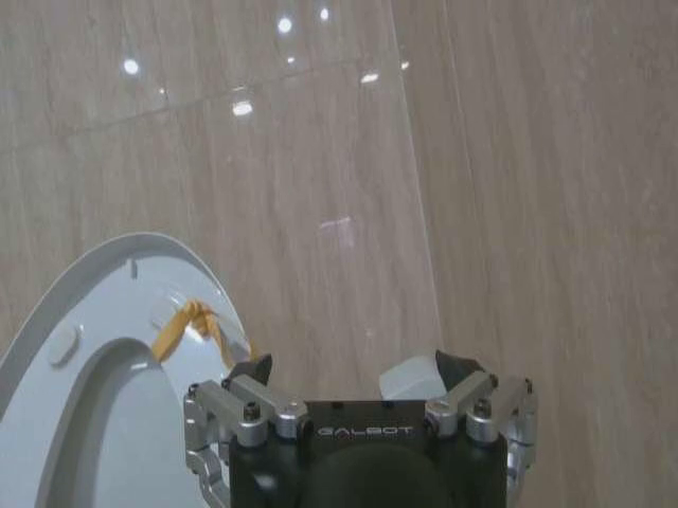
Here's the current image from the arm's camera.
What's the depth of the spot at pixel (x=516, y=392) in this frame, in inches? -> 5.6
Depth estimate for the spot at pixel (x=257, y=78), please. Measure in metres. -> 0.680
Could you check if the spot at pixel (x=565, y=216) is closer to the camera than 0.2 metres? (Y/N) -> N
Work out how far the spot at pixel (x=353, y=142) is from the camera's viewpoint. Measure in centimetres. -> 67.9
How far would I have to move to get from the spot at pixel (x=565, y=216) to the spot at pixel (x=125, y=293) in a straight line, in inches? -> 19.3
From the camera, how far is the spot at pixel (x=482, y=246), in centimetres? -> 42.7
